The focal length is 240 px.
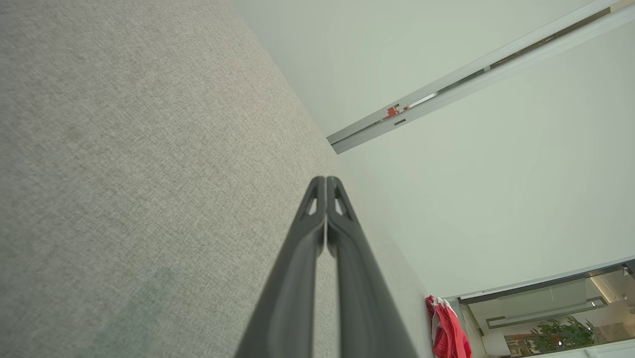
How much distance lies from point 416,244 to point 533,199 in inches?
17.70

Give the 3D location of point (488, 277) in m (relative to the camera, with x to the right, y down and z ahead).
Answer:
(0.778, 0.446, 1.085)

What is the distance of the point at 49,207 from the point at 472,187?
986 mm

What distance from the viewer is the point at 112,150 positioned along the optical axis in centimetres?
14.2

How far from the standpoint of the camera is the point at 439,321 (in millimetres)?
568

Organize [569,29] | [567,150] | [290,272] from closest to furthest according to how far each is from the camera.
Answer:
[290,272], [569,29], [567,150]

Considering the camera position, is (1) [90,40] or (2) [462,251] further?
(2) [462,251]

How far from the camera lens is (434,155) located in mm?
785

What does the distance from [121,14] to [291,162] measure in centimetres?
20.4

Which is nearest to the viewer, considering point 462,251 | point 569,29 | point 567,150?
point 569,29

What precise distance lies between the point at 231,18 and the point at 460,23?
1.821 feet

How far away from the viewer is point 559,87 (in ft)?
2.011

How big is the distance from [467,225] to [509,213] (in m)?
0.146

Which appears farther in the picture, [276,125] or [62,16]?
[276,125]

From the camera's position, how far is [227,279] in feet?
0.578

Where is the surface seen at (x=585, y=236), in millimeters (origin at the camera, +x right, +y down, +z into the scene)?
(1004, 217, 859)

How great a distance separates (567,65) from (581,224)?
2.007ft

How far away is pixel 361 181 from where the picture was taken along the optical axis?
2.889 feet

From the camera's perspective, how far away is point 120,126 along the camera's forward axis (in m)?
0.150

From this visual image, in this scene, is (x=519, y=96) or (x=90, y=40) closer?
(x=90, y=40)

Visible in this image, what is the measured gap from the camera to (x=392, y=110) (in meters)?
0.718

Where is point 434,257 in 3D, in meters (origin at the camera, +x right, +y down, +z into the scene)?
(0.518, 0.345, 1.068)

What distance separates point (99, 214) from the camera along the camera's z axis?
5.04 inches
